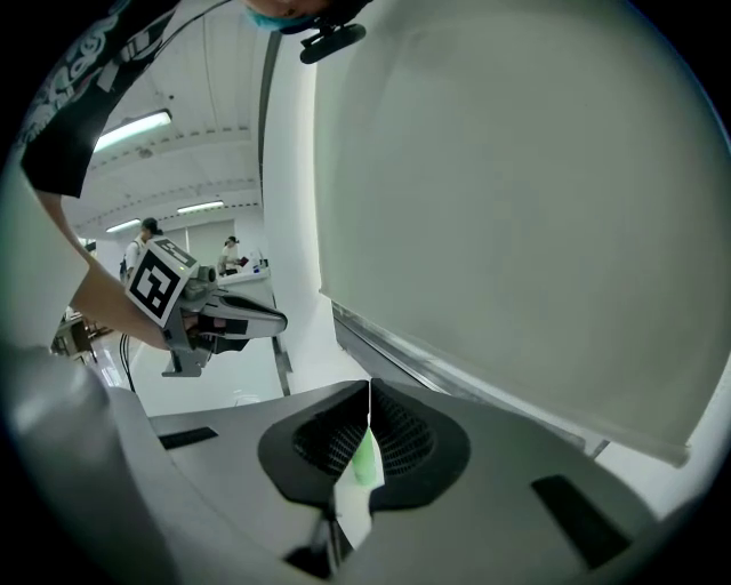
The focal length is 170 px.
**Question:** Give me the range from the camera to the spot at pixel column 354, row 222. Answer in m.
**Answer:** 0.366 metres

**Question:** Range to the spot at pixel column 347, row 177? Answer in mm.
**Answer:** 347 millimetres

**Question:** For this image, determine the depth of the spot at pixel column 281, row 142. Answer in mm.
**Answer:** 452 millimetres

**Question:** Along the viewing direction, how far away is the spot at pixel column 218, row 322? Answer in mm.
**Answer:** 153 millimetres

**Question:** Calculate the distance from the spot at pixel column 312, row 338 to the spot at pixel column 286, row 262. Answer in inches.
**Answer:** 12.1 inches

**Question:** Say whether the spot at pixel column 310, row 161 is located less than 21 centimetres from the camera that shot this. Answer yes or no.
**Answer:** No

